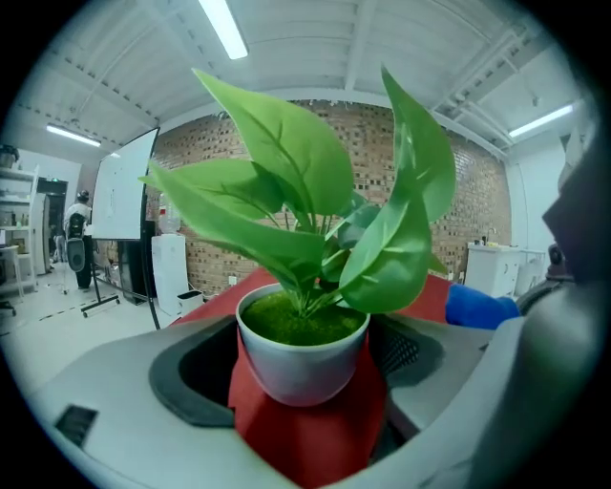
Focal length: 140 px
The point at x=193, y=268: less than 4 m from camera? Answer yes or no.
yes

Distance from the point at x=187, y=159 to the point at x=193, y=268 (m)? Answer in a sentence.
The distance separating the point at x=193, y=268 and the point at x=187, y=159 is roughly 1.5 m.

Depth estimate for the point at x=187, y=159, please. Measure in m. Answer in a sentence.
The estimated depth of the point at x=187, y=159 from the camera is 1.5 m.

Distance between the point at x=242, y=144 and the point at x=359, y=140 please
Measure in m. Answer in a sentence.
The real-world distance between the point at x=242, y=144 and the point at x=359, y=140 is approximately 1.4 m.

Between the point at x=202, y=153 and the point at x=184, y=155, what's the distance (m)? Answer in a sentence.
The direct distance between the point at x=202, y=153 and the point at x=184, y=155 works out to 0.4 m.

I want to know how far the point at x=184, y=155 is from the camera. Measure in m. Answer in a sentence.
From the viewpoint of this photo, the point at x=184, y=155 is 1.5 m away.

Please report the distance between the lens and the point at x=242, y=144. Measure in m. Answer in a sentence.
From the look of it, the point at x=242, y=144 is 1.5 m from the camera.

Looking at this photo, what's the depth of the point at x=202, y=153 (m)? Answer in a sentence.
From the look of it, the point at x=202, y=153 is 1.5 m from the camera.

